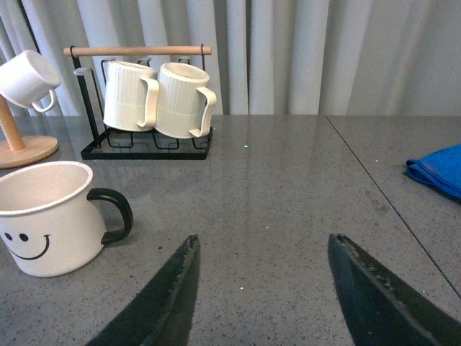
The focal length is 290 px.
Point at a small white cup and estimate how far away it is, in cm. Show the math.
Location: (125, 108)
Edge pixels: (105, 94), (146, 98)
Size in the image = √((146 − 105)² + (98 − 94)²) = 41 px
Actual size ≈ 6.6 cm
Depth = focal length × actual size ÷ size in the image = 290 × 6.6 ÷ 41 = 46.7 cm
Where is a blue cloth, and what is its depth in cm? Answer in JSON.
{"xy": [437, 169], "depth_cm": 41.2}
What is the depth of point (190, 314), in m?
0.083
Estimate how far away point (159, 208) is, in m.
0.382
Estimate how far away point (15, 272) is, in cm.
29.2
